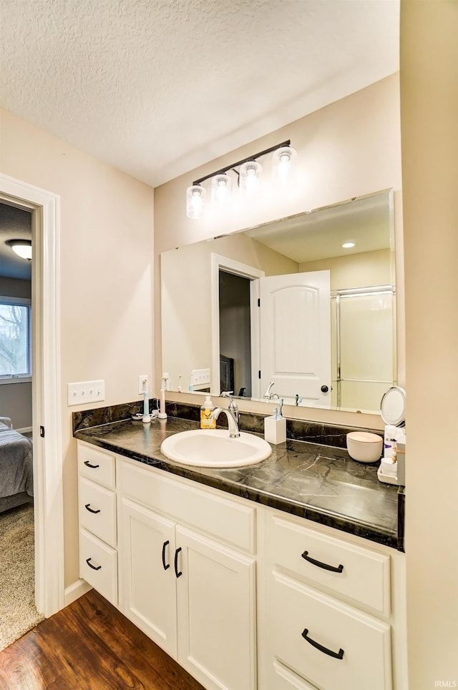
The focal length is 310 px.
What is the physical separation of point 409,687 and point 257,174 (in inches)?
69.0

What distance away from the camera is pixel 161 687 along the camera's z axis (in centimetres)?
121

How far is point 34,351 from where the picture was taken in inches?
61.7

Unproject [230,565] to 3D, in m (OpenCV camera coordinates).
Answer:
(0.00, 0.74, 1.03)

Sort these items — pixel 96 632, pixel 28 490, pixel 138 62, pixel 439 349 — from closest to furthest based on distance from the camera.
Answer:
pixel 439 349 < pixel 138 62 < pixel 96 632 < pixel 28 490

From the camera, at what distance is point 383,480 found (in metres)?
1.00

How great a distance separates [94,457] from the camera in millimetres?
1537

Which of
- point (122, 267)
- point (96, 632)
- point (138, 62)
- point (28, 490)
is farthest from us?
point (28, 490)

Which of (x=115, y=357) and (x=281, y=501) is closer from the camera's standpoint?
(x=281, y=501)

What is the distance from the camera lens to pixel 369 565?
784mm

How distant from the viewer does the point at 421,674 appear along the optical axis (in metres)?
0.46

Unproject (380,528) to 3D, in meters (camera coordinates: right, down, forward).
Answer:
(0.37, 0.45, 0.76)

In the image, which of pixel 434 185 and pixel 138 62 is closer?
pixel 434 185

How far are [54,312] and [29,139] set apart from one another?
839mm

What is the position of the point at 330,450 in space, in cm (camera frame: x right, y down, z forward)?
(44, 45, 132)

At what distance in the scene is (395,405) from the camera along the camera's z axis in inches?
43.9

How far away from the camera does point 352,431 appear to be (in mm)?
1315

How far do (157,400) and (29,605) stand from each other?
1.21 meters

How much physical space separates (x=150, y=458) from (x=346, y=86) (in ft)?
5.67

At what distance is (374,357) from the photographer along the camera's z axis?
1281mm

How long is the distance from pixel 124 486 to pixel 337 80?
1950 millimetres

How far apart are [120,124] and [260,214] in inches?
31.7

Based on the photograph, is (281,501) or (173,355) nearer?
(281,501)
